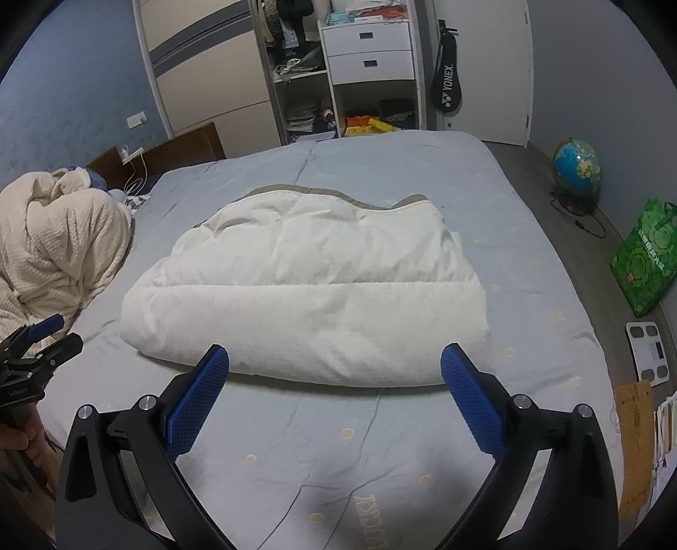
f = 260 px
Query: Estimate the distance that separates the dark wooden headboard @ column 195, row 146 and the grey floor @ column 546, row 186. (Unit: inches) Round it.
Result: 80 in
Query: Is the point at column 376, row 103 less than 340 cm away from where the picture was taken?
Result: yes
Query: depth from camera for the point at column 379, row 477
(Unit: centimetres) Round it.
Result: 21 cm
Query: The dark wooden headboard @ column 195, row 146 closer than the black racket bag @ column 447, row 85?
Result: yes
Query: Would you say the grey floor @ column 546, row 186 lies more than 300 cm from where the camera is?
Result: no
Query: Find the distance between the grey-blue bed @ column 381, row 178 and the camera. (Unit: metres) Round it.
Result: 0.65 m
